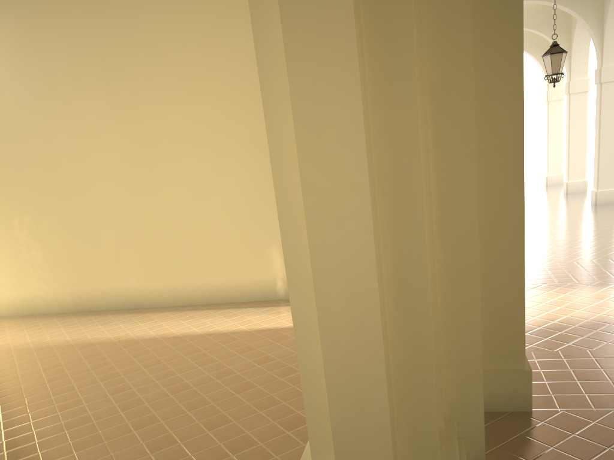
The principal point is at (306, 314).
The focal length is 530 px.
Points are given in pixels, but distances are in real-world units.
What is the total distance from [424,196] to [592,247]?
9.50 meters

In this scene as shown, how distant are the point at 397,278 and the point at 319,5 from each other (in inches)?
57.9

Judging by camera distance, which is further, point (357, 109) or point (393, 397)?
point (393, 397)

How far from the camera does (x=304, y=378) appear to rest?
3.44 m

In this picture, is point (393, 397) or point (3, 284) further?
point (3, 284)

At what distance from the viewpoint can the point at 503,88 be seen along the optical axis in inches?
166

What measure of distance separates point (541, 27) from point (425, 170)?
1936 centimetres

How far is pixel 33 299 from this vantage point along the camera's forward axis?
11365 millimetres

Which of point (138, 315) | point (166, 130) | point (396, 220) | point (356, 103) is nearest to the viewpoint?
point (356, 103)

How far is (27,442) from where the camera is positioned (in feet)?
18.5

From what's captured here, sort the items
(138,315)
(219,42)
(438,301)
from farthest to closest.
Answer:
(138,315), (219,42), (438,301)

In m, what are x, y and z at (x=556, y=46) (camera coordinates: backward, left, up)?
(-10.72, -5.09, 5.46)

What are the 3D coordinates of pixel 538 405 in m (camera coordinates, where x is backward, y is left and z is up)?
(-5.04, -2.22, -0.88)

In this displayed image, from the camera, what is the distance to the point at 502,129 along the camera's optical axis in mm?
4315

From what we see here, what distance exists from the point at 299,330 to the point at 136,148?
25.8ft

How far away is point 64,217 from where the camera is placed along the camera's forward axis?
10584mm

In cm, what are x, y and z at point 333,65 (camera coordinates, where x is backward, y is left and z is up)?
(-250, -12, 118)

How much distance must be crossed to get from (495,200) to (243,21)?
6.32 metres

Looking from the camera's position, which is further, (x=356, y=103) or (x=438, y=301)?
(x=438, y=301)

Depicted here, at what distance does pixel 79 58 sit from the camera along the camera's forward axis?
375 inches

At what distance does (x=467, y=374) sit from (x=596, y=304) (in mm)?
4706

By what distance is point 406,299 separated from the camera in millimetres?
3129

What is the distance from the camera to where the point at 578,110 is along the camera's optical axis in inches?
753
